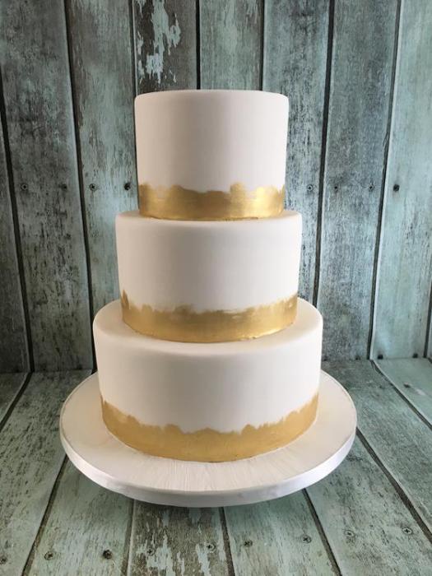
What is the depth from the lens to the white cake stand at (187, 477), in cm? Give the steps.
Edges: (59, 441), (354, 439)
True size parallel to the image plane ≈ 36.2 cm
Size in pixels = √((354 - 59)² + (441 - 439)²) = 295 px
Focal length ≈ 480 px
Distance from the camera = focal length · true size / size in pixels = 480 · 36.2 / 295 = 58.9 cm
